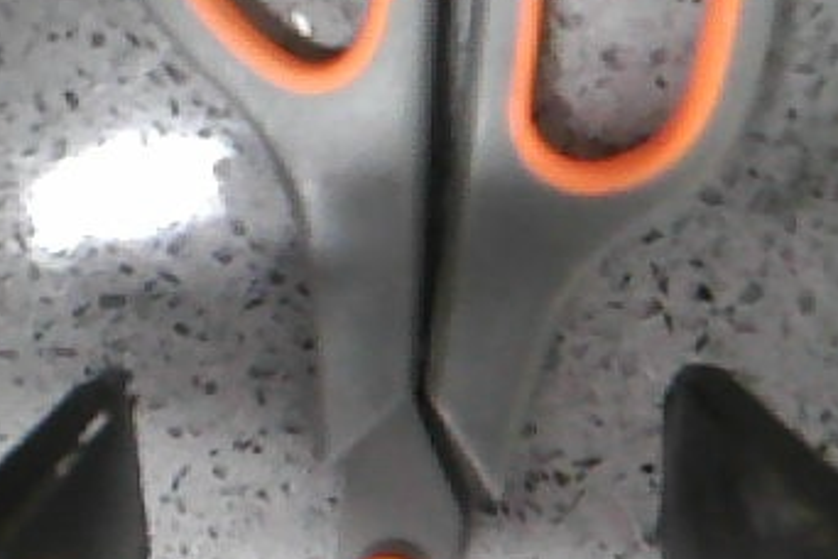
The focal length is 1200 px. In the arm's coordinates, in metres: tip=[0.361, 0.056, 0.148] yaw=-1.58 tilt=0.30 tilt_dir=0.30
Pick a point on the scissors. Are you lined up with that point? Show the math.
Scissors: pixel (432, 300)
Going straight down, the gripper lands at: (426, 383)
Error right in the picture ≈ 0.001 m
Error up in the picture ≈ 0.010 m
Picture right, in the arm's axes = (cos(yaw), sin(yaw)) = (cos(-1.58), sin(-1.58)) = (-0.009, -1.000)
Picture up, in the arm's axes = (-sin(yaw), cos(yaw)) = (1.000, -0.009)
Move = error right × picture right + error up × picture up = 0.001 × (-0.009, -1.000) + 0.010 × (1.000, -0.009) = (0.010, -0.001) m
New position = tip + move = (0.361, 0.056) + (0.010, -0.001) = (0.371, 0.055) m
Length of the move = √(0.010² + (-0.001)²) = 0.010 m
Lined up (within 0.02 m)? 0.010 < 0.02, so yes
